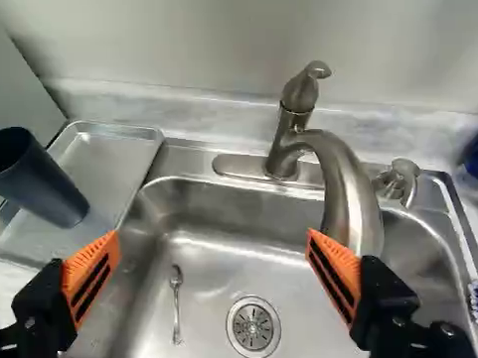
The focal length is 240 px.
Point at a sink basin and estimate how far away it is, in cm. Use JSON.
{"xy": [234, 232], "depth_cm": 57.6}
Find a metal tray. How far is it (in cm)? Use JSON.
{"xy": [107, 158], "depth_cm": 51.9}
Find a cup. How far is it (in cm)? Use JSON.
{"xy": [10, 148], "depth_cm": 33.8}
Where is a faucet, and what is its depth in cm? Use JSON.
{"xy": [353, 222], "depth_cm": 19.8}
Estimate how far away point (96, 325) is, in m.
0.401
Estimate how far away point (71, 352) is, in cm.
36.9
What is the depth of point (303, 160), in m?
0.470
